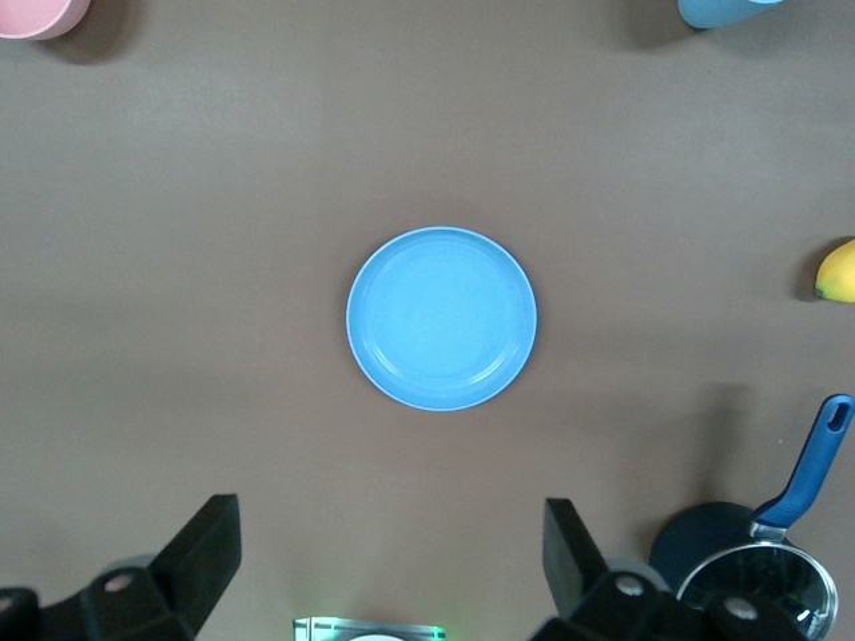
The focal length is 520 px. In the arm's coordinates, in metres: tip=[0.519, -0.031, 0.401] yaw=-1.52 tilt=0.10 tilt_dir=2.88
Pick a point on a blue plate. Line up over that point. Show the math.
Blue plate: at (442, 318)
Going straight down, the gripper lands at: (428, 298)
Error right in the picture ≈ 0.015 m
Error up in the picture ≈ -0.022 m
Picture right, in the arm's axes = (cos(yaw), sin(yaw)) = (cos(-1.52), sin(-1.52)) = (0.051, -0.999)
Picture up, in the arm's axes = (-sin(yaw), cos(yaw)) = (0.999, 0.051)
Move = error right × picture right + error up × picture up = 0.015 × (0.051, -0.999) + (-0.022) × (0.999, 0.051) = (-0.021, -0.016) m
Goal = tip + move = (0.519, -0.031) + (-0.021, -0.016) = (0.498, -0.047) m
Length of the move = √((-0.021)² + (-0.016)²) = 0.026 m
Lined up already (within 0.02 m)? 0.026 ≥ 0.02, so no
